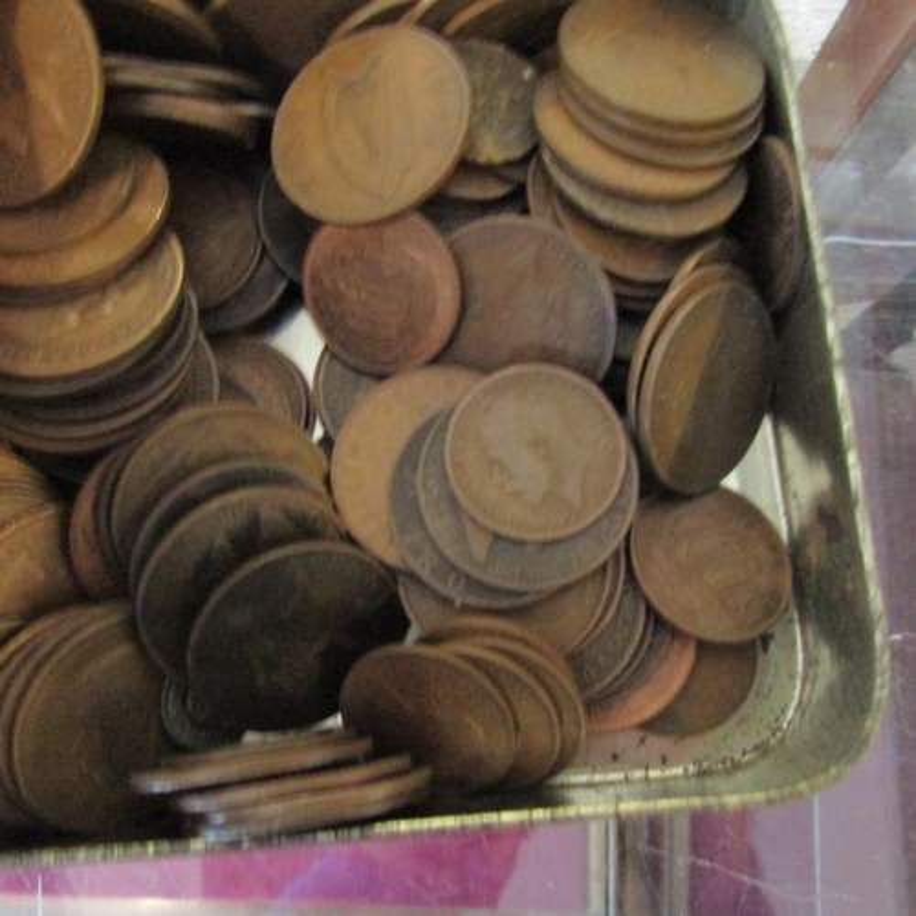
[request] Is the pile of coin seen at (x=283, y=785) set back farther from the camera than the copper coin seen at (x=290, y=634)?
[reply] no
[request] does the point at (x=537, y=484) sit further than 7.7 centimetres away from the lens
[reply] yes
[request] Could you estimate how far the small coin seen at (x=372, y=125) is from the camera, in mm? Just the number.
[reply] 197
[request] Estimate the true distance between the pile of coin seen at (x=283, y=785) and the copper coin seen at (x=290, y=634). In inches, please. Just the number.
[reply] 1.2
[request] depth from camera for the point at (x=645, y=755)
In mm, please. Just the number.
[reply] 193
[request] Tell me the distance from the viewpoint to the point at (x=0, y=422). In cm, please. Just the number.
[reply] 19.2
